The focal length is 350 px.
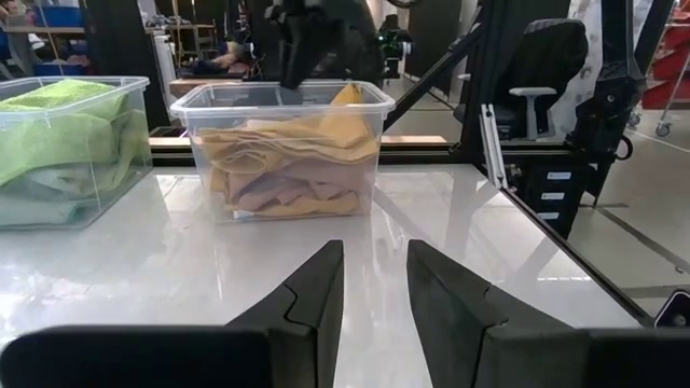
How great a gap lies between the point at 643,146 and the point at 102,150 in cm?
445.3

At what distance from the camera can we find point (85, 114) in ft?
1.37

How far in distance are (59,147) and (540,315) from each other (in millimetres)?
501

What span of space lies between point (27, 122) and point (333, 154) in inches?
12.86

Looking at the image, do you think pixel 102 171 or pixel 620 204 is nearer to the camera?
pixel 102 171

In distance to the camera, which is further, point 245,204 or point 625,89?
point 625,89

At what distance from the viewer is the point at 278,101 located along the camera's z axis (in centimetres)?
52.7

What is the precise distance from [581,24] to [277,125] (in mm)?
2252

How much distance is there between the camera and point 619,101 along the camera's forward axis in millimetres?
579

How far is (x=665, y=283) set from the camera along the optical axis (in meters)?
1.64

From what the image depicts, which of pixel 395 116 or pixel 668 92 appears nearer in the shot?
pixel 395 116

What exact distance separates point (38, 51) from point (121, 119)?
4383 millimetres

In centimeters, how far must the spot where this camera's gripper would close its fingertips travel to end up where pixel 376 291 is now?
24.1

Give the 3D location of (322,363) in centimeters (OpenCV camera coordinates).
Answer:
(-0.5, 3.1, 6.5)

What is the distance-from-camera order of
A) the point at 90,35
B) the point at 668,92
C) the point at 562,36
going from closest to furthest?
the point at 562,36
the point at 90,35
the point at 668,92

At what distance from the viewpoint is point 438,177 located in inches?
23.17

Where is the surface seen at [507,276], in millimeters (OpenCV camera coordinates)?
(165, 81, 359)

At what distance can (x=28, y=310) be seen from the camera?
310 mm

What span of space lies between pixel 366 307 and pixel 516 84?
2.28 m

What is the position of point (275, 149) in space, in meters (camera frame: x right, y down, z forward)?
(-0.084, -0.057, 0.410)

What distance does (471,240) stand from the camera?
41.8 centimetres

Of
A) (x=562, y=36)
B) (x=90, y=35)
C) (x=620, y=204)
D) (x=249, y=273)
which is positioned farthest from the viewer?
(x=90, y=35)

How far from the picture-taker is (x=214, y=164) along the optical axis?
42.0cm

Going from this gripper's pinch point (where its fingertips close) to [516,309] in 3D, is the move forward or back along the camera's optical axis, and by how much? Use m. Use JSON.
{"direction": "back", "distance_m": 0.046}

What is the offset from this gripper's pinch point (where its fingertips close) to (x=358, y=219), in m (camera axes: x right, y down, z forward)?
(0.004, 0.010, 0.352)

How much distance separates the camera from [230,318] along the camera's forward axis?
1.005 feet

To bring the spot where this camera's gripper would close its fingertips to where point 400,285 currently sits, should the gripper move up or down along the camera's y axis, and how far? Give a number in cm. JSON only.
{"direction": "down", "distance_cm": 6.8}
